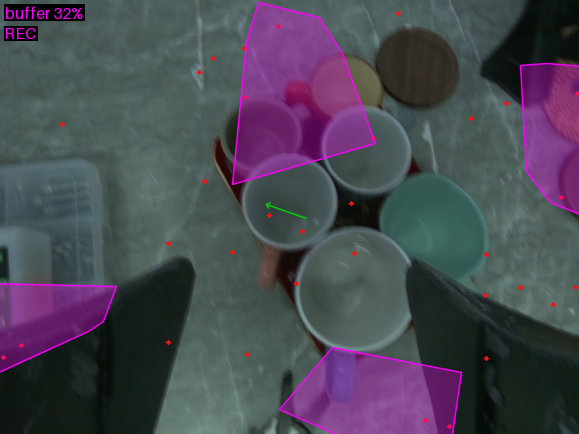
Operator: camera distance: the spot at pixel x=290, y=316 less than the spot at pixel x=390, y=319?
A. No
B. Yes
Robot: A. No
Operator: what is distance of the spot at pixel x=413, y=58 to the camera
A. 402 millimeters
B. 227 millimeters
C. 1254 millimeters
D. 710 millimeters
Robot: A. 402 millimeters
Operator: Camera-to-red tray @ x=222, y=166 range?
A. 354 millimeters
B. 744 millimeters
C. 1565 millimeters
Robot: A. 354 millimeters
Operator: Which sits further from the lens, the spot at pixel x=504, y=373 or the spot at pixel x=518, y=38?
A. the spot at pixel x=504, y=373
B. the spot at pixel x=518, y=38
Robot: B. the spot at pixel x=518, y=38
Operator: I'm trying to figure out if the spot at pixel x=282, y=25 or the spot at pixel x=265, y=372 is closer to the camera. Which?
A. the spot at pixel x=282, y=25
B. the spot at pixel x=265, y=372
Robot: B. the spot at pixel x=265, y=372
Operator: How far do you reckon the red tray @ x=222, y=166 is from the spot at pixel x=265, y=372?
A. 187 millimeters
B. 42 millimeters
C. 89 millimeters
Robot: A. 187 millimeters
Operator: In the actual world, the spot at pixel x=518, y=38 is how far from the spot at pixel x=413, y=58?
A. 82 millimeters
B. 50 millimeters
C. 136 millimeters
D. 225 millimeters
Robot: C. 136 millimeters
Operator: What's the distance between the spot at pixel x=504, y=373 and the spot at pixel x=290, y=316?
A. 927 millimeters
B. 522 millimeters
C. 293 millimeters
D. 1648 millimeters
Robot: C. 293 millimeters
